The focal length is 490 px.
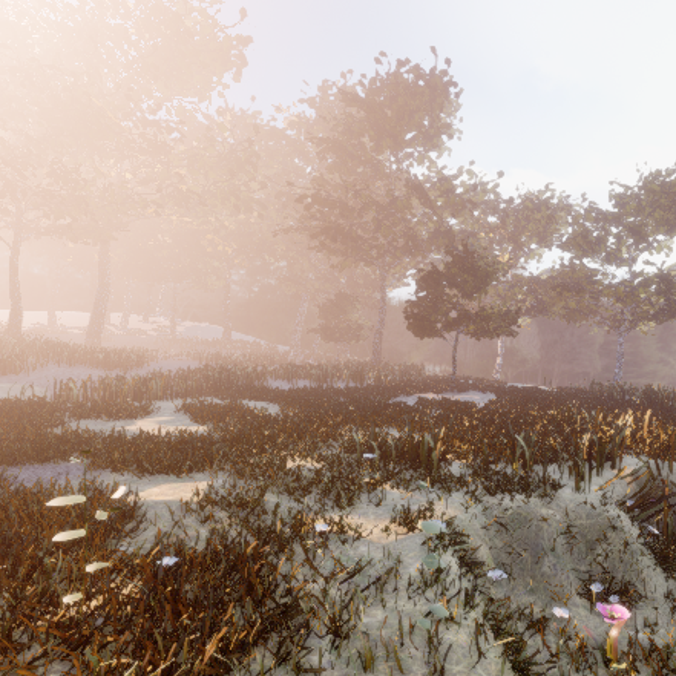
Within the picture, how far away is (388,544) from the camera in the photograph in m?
6.97

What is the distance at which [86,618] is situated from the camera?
4988mm

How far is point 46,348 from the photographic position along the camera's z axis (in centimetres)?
3831

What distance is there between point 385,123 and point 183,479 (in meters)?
38.3

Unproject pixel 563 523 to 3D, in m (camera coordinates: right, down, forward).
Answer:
(4.08, 3.33, 8.40)

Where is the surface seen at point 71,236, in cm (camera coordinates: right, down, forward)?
(-2213, -857, 4422)

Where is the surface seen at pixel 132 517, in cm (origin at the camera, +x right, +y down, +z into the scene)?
(-310, 276, 794)

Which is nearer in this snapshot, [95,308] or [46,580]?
[46,580]

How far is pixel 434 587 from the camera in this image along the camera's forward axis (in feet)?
18.7

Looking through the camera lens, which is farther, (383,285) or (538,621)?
(383,285)

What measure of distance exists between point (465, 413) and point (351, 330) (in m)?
31.5

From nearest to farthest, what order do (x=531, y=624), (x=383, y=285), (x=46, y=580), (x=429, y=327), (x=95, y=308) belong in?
(x=46, y=580) → (x=531, y=624) → (x=429, y=327) → (x=383, y=285) → (x=95, y=308)

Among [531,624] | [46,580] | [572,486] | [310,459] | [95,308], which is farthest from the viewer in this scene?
[95,308]

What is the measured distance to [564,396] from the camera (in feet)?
89.7

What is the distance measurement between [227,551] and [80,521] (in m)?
2.40

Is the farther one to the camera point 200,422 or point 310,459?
point 200,422

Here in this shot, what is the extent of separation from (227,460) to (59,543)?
485 cm

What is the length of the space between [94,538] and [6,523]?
3.34 ft

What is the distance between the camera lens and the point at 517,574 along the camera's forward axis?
8.03 m

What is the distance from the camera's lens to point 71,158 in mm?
42508

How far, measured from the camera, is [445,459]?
39.0ft

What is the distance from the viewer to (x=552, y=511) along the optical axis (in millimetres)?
8521

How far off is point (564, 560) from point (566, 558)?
6 centimetres
